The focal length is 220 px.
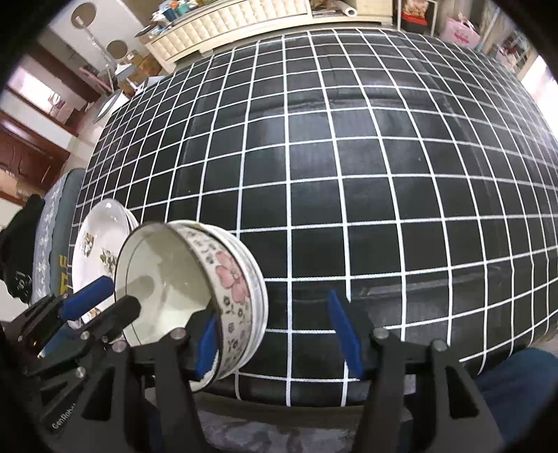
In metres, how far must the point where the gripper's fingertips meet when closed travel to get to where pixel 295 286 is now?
0.052

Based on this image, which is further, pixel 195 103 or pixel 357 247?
pixel 195 103

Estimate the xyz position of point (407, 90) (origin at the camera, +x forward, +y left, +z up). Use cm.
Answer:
(19.4, -17.0, 19.4)

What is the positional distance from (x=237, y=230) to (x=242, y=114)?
0.156 m

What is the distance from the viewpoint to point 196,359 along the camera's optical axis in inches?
2.55

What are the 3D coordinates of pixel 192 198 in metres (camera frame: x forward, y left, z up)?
(0.228, 0.100, 0.044)

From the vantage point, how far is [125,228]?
8.40 inches

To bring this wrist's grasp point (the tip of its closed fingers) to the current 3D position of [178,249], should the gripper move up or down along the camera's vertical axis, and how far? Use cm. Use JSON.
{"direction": "up", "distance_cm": 2.8}

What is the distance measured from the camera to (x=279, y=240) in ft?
0.630

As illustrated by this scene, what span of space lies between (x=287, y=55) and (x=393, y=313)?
384 mm

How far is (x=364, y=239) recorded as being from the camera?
17.4 cm

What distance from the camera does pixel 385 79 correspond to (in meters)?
0.204

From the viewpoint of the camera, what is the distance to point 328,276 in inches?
6.89

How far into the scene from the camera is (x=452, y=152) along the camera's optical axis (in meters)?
0.165

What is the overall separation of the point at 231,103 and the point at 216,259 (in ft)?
0.820

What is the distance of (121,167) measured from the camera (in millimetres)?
291

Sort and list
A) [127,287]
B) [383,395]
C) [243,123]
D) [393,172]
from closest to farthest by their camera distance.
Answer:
1. [383,395]
2. [127,287]
3. [393,172]
4. [243,123]

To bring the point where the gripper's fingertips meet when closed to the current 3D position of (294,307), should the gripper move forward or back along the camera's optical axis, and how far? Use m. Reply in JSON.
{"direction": "forward", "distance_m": 0.047}

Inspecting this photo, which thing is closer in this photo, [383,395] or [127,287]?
[383,395]

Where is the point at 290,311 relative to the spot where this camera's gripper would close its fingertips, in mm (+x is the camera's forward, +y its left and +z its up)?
(47, -8, -27)

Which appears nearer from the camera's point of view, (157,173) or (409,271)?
(409,271)

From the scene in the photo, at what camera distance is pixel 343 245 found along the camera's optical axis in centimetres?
17.7

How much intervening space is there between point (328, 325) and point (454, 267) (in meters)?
0.129

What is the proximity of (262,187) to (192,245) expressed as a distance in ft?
0.407

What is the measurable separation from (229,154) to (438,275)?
0.250m

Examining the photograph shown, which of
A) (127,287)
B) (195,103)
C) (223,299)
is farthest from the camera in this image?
(195,103)

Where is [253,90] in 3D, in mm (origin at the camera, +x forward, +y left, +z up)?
(248, 38, 208)
